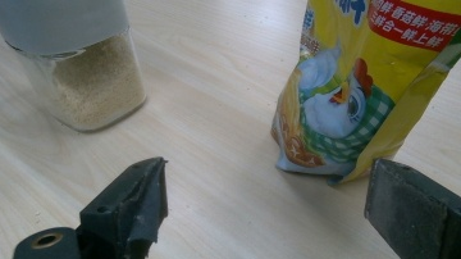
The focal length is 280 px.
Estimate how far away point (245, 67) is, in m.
0.292
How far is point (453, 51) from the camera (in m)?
0.091
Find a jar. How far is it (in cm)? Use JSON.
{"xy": [68, 35], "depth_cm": 17.2}
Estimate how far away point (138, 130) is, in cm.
22.8
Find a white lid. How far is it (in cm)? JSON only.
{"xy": [48, 27], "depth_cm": 16.4}
